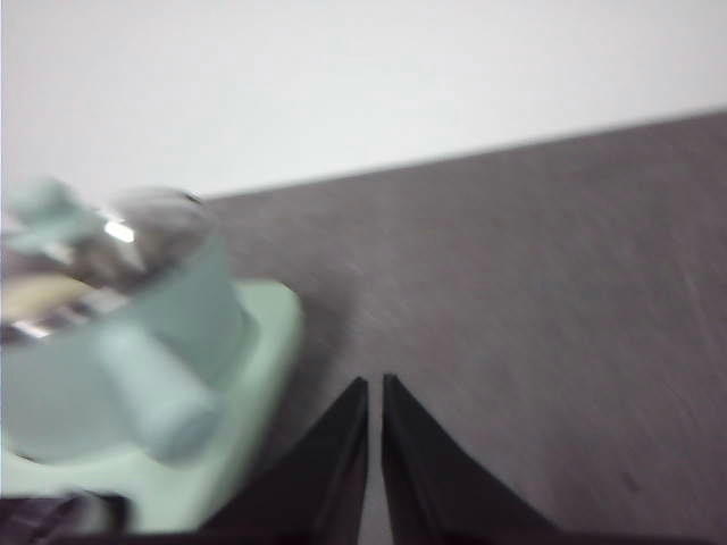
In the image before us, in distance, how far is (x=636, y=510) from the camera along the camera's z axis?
243 mm

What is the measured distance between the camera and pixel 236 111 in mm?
716

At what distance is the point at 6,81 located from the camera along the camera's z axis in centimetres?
73.9

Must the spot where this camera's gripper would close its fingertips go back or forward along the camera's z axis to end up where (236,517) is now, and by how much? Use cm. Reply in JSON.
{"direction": "back", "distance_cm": 5.3}

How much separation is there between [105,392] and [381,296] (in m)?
0.24

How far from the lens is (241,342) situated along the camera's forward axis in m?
0.32

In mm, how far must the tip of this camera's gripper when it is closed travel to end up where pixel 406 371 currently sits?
240

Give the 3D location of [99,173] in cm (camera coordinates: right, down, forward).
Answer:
(-42.4, -15.2, 79.9)

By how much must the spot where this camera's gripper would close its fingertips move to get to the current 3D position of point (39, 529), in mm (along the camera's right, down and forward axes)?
(-141, 80, 91)

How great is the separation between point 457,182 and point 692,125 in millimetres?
286

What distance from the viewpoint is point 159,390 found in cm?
20.7

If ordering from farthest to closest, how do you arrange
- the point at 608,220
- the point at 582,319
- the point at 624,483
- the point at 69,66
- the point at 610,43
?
the point at 69,66 → the point at 610,43 → the point at 608,220 → the point at 582,319 → the point at 624,483

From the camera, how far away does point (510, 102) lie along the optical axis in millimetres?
659

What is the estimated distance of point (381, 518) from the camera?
0.27m

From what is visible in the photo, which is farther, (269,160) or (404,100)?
(269,160)

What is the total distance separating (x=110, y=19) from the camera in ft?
2.21

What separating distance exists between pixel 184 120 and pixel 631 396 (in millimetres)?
668

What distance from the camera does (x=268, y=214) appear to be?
0.68m

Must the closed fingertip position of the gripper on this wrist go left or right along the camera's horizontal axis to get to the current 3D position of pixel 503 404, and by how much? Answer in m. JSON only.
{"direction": "right", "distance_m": 0.080}

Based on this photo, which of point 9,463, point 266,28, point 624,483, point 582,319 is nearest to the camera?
point 624,483

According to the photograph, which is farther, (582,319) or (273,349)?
(582,319)

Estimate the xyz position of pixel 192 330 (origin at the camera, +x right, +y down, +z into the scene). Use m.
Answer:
(-0.097, 0.033, 0.278)

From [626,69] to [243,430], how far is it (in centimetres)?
60.5

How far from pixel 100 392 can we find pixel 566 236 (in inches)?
15.08

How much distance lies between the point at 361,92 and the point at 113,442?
1.760 ft

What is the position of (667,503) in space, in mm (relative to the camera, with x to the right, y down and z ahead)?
(139, 110, 243)
